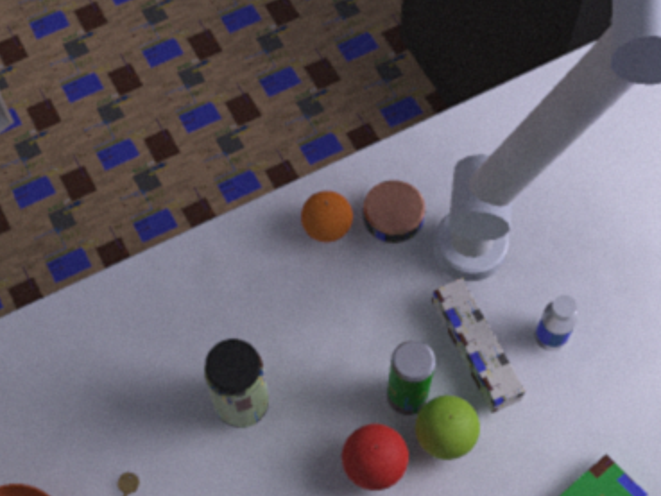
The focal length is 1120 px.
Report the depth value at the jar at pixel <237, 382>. 4.3 feet
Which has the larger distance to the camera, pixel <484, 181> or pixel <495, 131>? Pixel <495, 131>
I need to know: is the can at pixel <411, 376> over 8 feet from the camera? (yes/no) No
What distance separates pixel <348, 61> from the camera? 9.0 feet
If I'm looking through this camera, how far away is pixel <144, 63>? 9.0 feet
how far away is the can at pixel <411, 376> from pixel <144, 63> 5.4 feet
